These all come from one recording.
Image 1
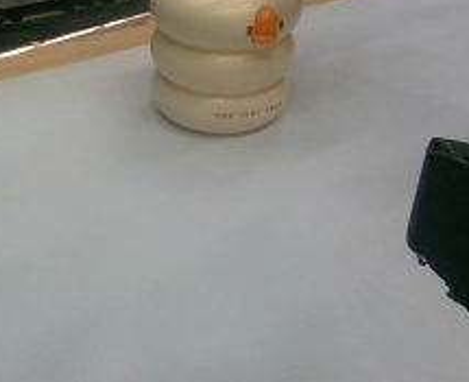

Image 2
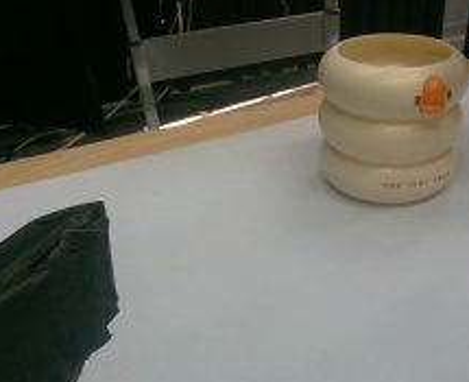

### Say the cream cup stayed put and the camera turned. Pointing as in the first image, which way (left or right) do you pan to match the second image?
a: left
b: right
a

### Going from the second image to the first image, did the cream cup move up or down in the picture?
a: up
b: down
a

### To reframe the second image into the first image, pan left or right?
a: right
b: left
a

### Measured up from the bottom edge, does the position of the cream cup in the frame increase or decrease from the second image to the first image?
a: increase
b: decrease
a

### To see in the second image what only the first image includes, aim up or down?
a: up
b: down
b

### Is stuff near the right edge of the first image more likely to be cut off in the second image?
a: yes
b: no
a

